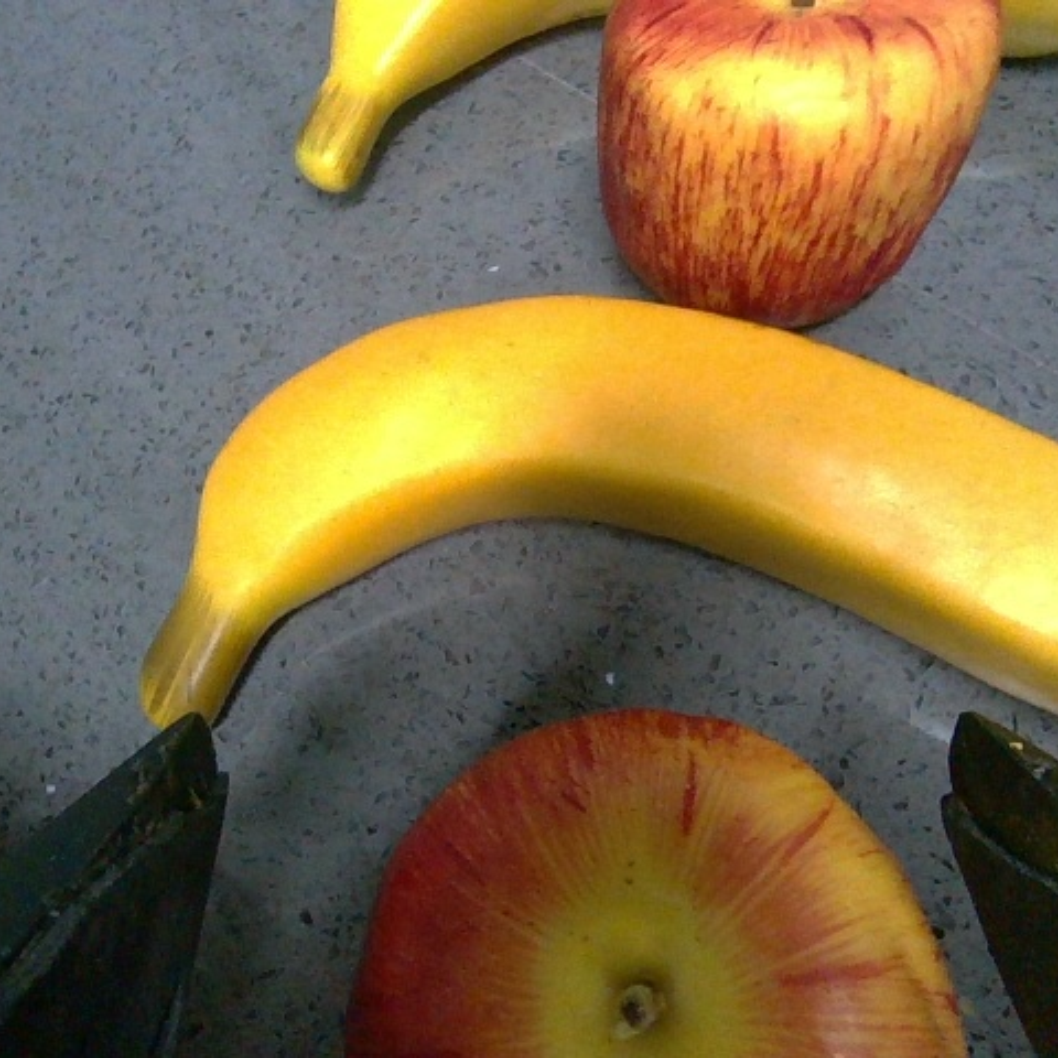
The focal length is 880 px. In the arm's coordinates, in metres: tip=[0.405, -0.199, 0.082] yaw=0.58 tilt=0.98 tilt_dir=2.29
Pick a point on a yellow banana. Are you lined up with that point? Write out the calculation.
Yellow banana: at (748, 441)
Going straight down, the gripper lands at: (564, 727)
Offset right in the image ≈ 0.028 m
Offset up in the image ≈ 0.048 m
Image right, in the arm's axes = (cos(yaw), sin(yaw)) = (cos(0.58), sin(0.58)) = (0.836, 0.548)
Image up, in the arm's axes = (-sin(yaw), cos(yaw)) = (-0.548, 0.836)
Move = offset right × image right + offset up × image up = 0.028 × (0.836, 0.548) + 0.048 × (-0.548, 0.836) = (-0.003, 0.055) m
New position = tip + move = (0.405, -0.199) + (-0.003, 0.055) = (0.402, -0.144) m
Length of the move = √((-0.003)² + 0.055²) = 0.055 m
Lined up (within 0.02 m)? 0.055 ≥ 0.02, so no
